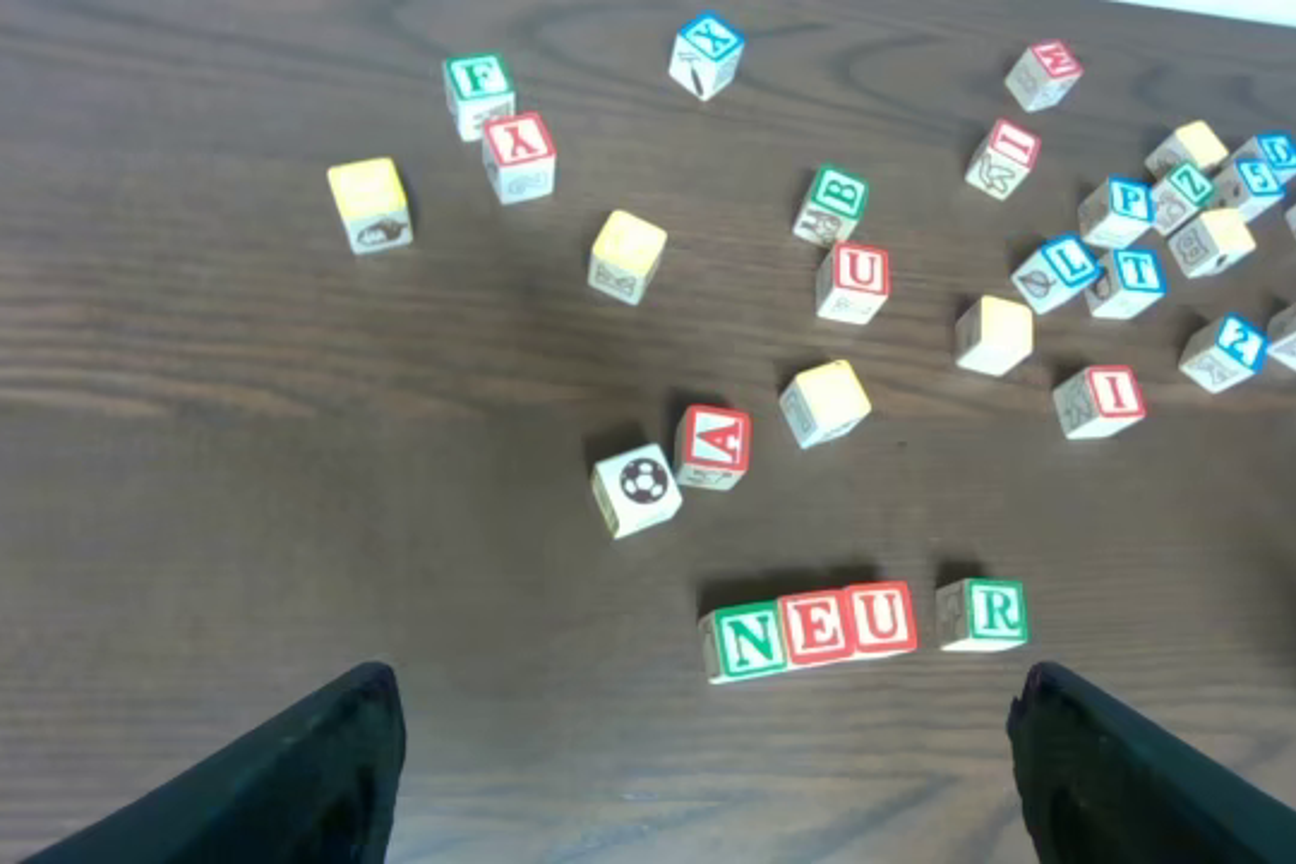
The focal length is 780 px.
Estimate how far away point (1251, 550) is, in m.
0.438
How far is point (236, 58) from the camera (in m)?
0.413
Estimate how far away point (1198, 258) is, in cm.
49.5
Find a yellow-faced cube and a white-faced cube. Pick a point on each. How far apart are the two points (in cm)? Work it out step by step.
Yellow-faced cube: pixel (630, 243), depth ~ 38.6 cm
White-faced cube: pixel (1227, 349), depth ~ 44.9 cm
Offset across the image ~ 34.3 cm
Depth offset = 44.9 - 38.6 = 6.3 cm
Total distance = sqrt(offset across the image**2 + depth offset**2) = sqrt(34.3**2 + 6.3**2) = 34.9 cm
